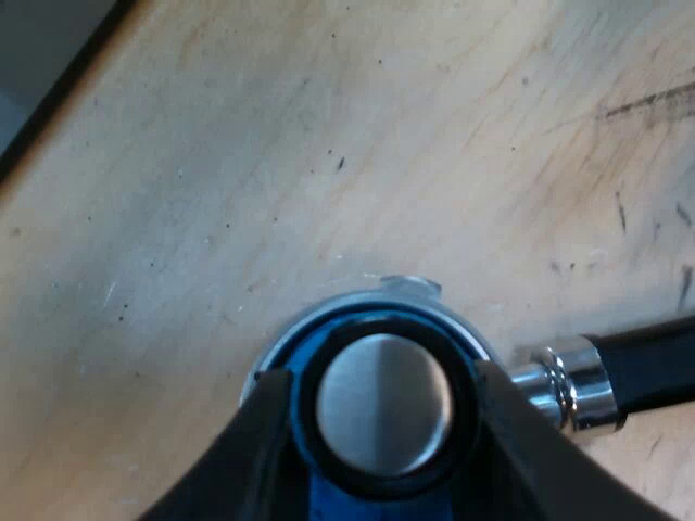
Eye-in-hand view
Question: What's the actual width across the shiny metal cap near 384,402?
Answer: 18 mm

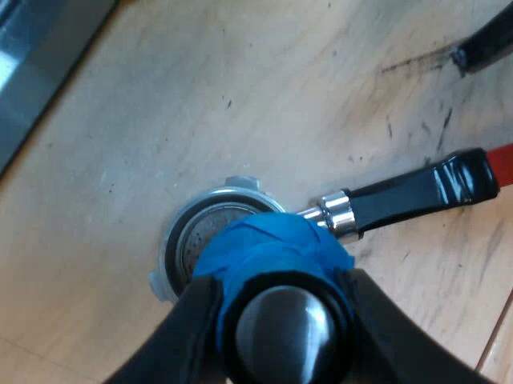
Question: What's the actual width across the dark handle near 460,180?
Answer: 21 mm

